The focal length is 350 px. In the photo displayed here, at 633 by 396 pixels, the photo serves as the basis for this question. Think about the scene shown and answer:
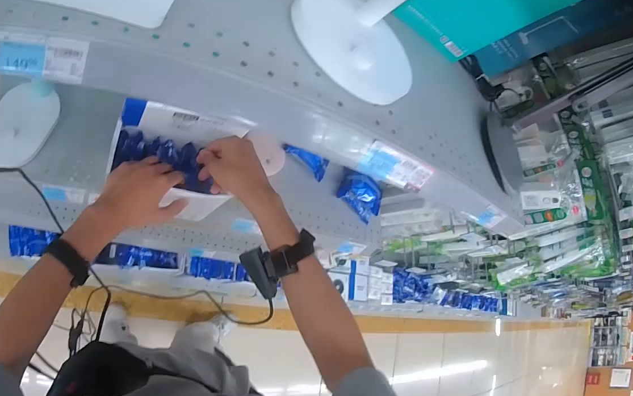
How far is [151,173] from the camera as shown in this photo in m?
0.42

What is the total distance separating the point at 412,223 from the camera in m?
0.95

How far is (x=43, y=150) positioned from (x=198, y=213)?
0.32 m

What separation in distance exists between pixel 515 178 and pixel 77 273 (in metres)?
0.71

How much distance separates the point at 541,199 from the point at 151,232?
1.01 meters

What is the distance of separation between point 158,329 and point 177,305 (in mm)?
212

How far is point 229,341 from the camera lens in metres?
1.78

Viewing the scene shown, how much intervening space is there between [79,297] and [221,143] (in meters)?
1.10

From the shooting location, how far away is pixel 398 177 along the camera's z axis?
1.334ft

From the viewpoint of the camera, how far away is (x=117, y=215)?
1.259 ft

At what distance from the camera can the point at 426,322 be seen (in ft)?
7.00

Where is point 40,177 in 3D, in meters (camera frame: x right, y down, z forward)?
(-0.476, -0.058, 0.477)

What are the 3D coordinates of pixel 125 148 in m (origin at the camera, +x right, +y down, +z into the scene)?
(-0.298, -0.089, 0.496)

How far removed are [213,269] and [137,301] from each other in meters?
0.44

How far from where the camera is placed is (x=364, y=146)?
14.25 inches

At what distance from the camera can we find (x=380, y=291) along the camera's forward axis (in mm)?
1707

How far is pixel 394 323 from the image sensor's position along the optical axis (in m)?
1.95

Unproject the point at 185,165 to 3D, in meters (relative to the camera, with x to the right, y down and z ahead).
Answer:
(-0.214, -0.059, 0.551)
